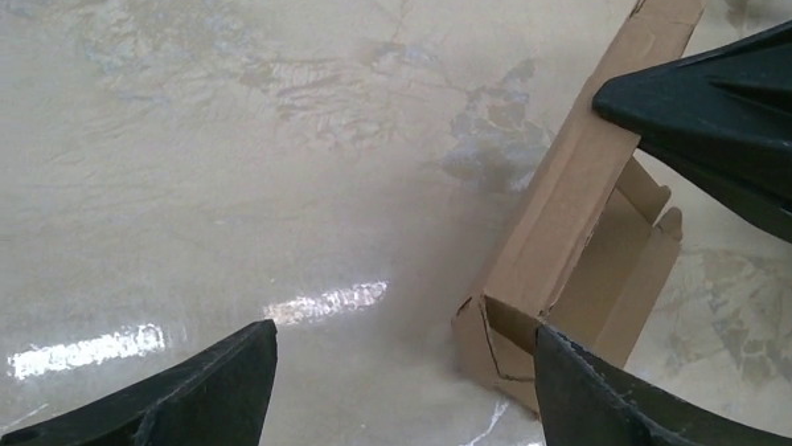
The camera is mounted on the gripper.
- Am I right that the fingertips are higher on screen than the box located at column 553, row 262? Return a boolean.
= False
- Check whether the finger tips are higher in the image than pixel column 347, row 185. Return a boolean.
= False
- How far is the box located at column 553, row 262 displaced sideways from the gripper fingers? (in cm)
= right by 4.7
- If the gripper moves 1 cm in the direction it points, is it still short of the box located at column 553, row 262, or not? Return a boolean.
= True
